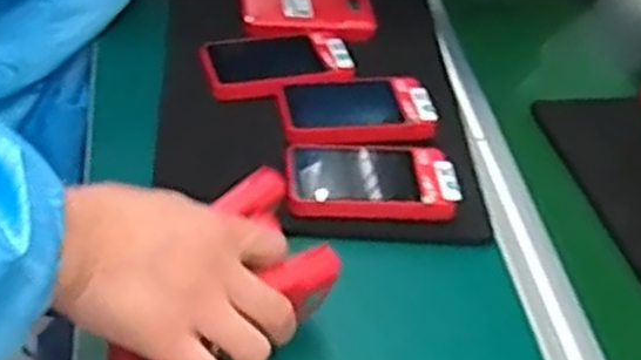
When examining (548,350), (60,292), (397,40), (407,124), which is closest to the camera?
(60,292)

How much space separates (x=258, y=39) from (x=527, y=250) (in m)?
0.293

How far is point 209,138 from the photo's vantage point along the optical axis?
82.0 cm

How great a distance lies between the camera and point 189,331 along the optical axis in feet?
1.518

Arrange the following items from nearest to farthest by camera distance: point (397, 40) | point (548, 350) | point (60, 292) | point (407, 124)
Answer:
point (60, 292), point (548, 350), point (407, 124), point (397, 40)

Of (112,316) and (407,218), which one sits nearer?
(112,316)

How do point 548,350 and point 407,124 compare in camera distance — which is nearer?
point 548,350

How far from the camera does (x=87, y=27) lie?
0.768m

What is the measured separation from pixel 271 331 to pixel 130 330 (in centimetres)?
7.7

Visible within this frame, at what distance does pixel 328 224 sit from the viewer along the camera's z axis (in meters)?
0.631

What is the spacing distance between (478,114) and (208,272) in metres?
0.383

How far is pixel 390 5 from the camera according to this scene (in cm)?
85.9

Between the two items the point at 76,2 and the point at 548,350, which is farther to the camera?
the point at 76,2

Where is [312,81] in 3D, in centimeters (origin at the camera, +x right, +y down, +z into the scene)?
(-0.6, -8.1, 73.4)

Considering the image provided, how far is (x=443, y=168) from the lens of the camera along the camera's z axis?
0.670 meters

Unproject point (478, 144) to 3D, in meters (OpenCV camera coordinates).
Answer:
(0.129, -0.029, 0.739)

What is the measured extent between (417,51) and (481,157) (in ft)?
0.410

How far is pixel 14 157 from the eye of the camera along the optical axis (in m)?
0.341

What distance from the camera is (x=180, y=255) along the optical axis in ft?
1.526

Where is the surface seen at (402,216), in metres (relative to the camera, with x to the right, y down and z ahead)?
(0.058, 0.026, 0.640)

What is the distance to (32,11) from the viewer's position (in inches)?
29.77

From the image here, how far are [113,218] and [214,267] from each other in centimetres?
6.0

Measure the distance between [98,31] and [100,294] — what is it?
1.300ft
